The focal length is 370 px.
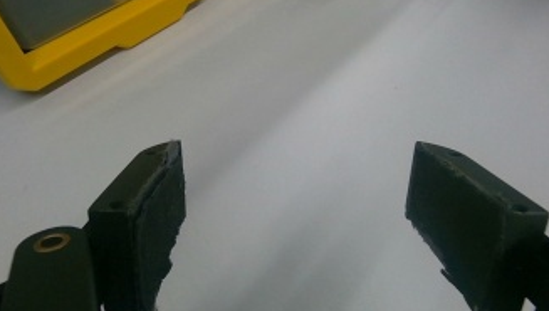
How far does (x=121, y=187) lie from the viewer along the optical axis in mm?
77

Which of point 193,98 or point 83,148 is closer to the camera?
point 83,148

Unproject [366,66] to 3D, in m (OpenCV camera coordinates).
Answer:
(0.067, -0.065, 0.265)

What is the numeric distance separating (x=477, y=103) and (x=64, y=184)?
268 millimetres

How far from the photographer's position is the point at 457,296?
0.18 m

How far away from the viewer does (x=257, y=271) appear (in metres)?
0.18

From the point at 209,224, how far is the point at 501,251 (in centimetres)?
14.7

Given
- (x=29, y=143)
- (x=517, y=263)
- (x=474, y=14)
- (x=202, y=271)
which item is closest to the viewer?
(x=517, y=263)

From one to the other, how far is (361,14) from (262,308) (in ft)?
0.78

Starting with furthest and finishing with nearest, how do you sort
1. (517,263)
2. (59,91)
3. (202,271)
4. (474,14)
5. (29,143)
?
1. (474,14)
2. (59,91)
3. (29,143)
4. (202,271)
5. (517,263)

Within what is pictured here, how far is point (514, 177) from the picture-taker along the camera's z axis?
22.2cm

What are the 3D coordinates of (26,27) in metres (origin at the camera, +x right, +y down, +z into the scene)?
(-0.143, -0.073, 0.201)

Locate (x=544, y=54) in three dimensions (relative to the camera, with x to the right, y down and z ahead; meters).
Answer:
(0.210, -0.079, 0.285)

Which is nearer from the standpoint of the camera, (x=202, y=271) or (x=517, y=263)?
(x=517, y=263)

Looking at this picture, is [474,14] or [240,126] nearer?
[240,126]

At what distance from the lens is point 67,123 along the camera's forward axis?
22.2 centimetres

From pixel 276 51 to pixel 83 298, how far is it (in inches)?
9.29

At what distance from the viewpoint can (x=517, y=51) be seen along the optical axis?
0.28m

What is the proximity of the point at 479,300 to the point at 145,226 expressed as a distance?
7.0 centimetres

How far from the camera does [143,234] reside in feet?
0.24

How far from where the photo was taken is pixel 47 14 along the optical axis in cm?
20.8

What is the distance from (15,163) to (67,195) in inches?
1.59

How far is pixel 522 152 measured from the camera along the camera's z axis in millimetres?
233
